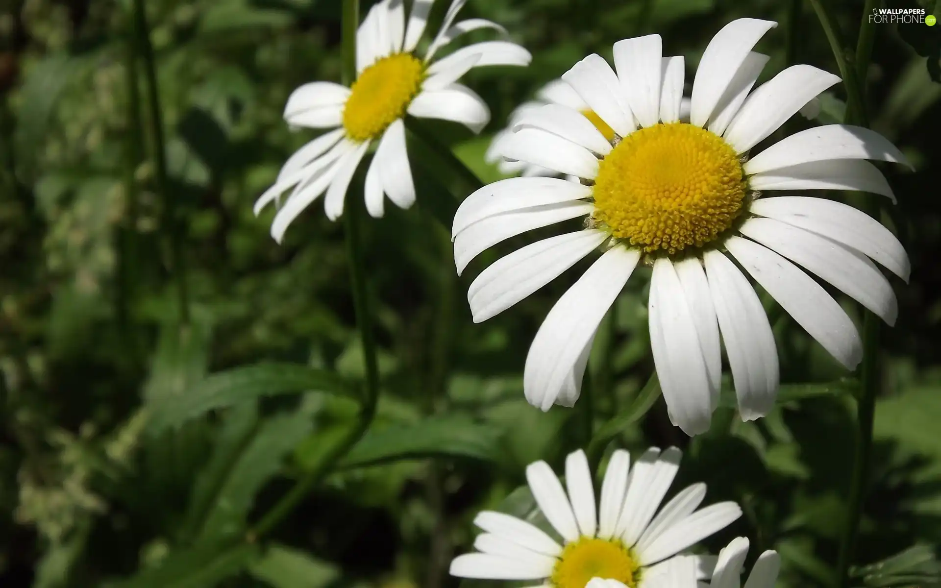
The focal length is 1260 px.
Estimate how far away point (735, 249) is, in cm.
14.1
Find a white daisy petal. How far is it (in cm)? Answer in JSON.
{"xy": [678, 352], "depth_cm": 13.4}
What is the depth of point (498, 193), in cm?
15.1
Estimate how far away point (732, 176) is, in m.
0.14
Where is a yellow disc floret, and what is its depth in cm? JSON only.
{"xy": [668, 188], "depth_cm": 14.4}
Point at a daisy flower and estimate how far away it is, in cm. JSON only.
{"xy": [686, 222], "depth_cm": 14.2}
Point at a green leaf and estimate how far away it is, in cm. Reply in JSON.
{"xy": [244, 389], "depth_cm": 18.9}
